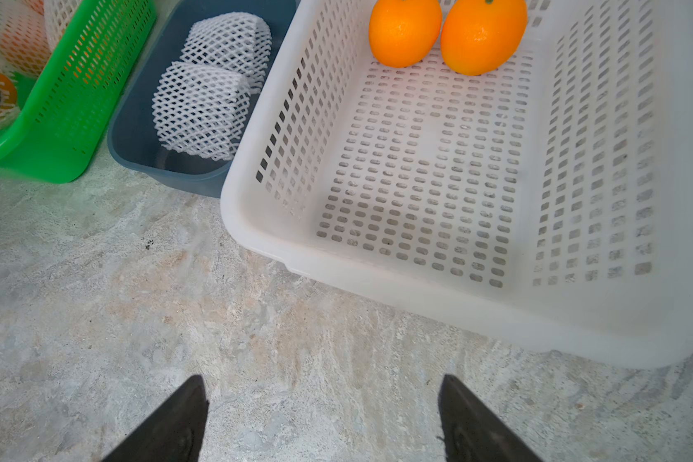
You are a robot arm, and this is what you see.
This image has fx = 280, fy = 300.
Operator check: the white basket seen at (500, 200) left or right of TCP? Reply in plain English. To center on the white basket seen at (500, 200), the arm must translate right.
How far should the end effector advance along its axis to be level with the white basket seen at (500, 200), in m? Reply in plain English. To be level with the white basket seen at (500, 200), the gripper must still advance 0.181m.
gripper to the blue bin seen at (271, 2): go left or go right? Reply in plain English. To line up with the blue bin seen at (271, 2), the gripper must shift left.
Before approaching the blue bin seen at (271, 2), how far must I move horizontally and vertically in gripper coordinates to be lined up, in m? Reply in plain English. The alignment correction needed for the blue bin seen at (271, 2) in the tool frame is 0.061m to the left and 0.164m up.
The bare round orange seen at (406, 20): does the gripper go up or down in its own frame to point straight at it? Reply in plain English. To aim directly at the bare round orange seen at (406, 20), the end effector must shift, in its own frame, up.
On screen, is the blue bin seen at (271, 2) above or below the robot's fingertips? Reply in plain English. In the photo, the blue bin seen at (271, 2) is above the robot's fingertips.
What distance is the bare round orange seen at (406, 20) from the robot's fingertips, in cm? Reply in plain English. Straight-line range from the fingertips to the bare round orange seen at (406, 20): 32.1cm.
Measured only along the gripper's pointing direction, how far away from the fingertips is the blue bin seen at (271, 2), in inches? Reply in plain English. Only counting the approach direction, the blue bin seen at (271, 2) is forward of the fingertip plane by 13.9in.
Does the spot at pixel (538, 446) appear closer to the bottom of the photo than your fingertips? Yes.
